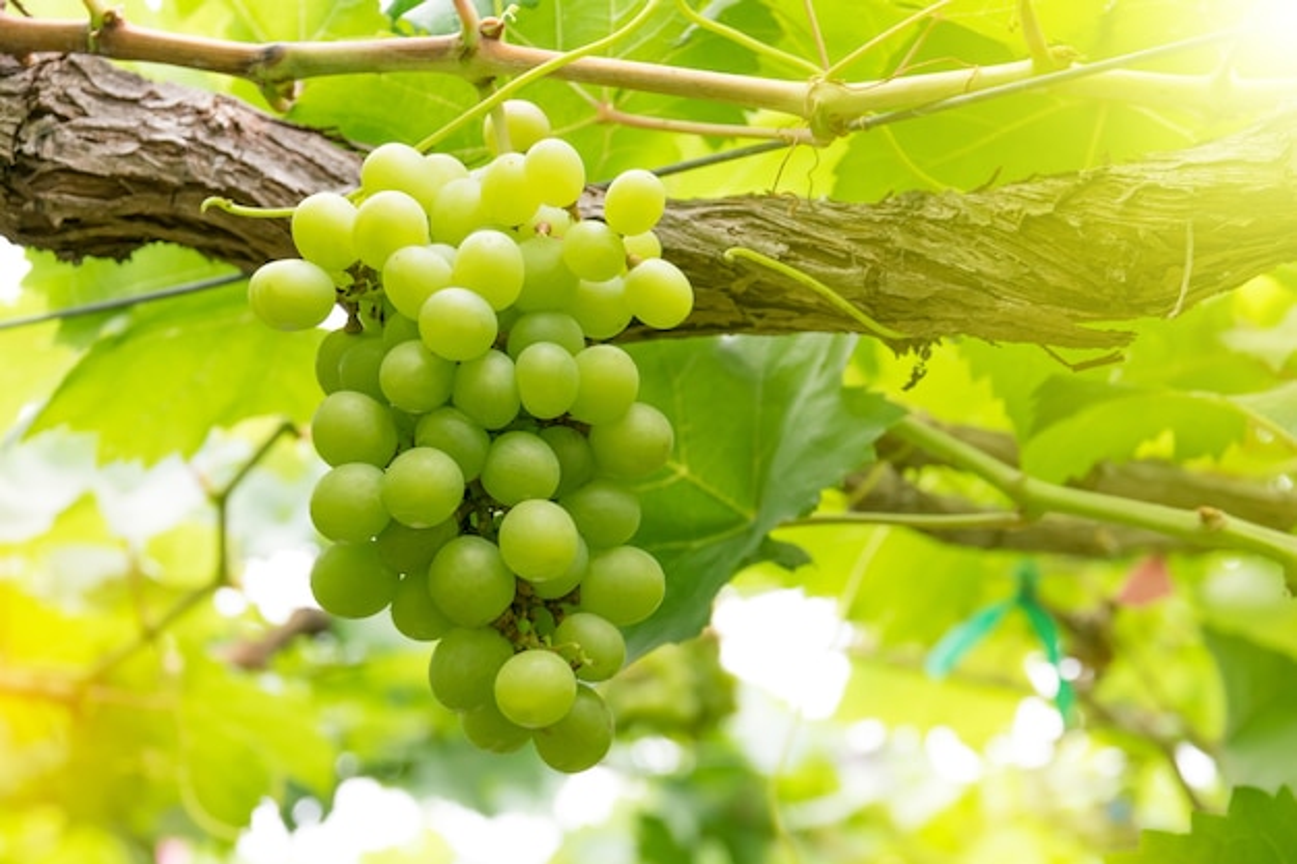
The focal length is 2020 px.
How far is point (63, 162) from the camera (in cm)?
60.9
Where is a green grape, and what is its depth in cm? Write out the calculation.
Pixel: (471, 581)
Edge pixels: (456, 537), (485, 622)
Apparent size = √((485 - 456)² + (622 - 537)²) = 90 px
Actual size ≈ 2.1 cm
Depth = focal length · actual size / apparent size = 2020 · 2.1 / 90 = 47.1 cm
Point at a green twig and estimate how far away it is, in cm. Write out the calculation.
Pixel: (817, 291)
Edge pixels: (732, 247), (906, 338)
Apparent size = √((906 - 732)² + (338 - 247)²) = 196 px
Actual size ≈ 5.3 cm
Depth = focal length · actual size / apparent size = 2020 · 5.3 / 196 = 54.6 cm
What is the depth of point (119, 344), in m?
0.813
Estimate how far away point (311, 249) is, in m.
0.499
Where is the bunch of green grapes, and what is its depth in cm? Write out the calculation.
Pixel: (485, 419)
Edge pixels: (454, 158), (554, 767)
Apparent size = √((554 - 454)² + (767 - 158)²) = 617 px
Actual size ≈ 15.0 cm
Depth = focal length · actual size / apparent size = 2020 · 15.0 / 617 = 49.1 cm
